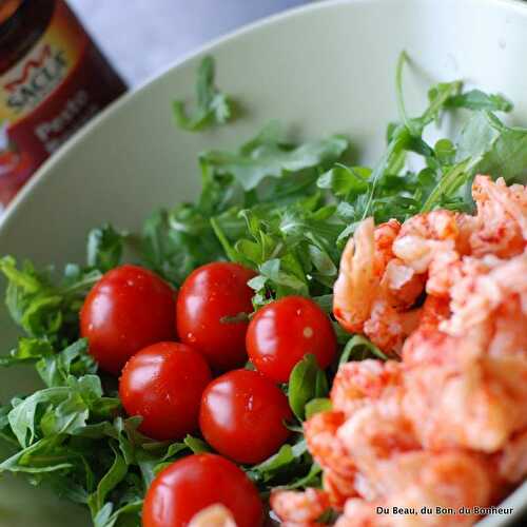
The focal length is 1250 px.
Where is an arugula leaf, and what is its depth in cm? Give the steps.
Pixel: (272, 159)
Edge pixels: (202, 166), (347, 148)
Apparent size = sqrt((347 - 202)^2 + (166 - 148)^2) = 146 px
Actual size ≈ 4.4 cm
Depth = focal length * actual size / apparent size = 1250 * 4.4 / 146 = 37.7 cm
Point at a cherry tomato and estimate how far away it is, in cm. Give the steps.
Pixel: (127, 315)
Edge pixels: (94, 356), (157, 276)
Apparent size = sqrt((157 - 94)^2 + (356 - 276)^2) = 102 px
Actual size ≈ 2.8 cm
Depth = focal length * actual size / apparent size = 1250 * 2.8 / 102 = 34.3 cm
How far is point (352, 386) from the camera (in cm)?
27.1
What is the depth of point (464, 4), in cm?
34.0
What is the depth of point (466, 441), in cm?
25.2
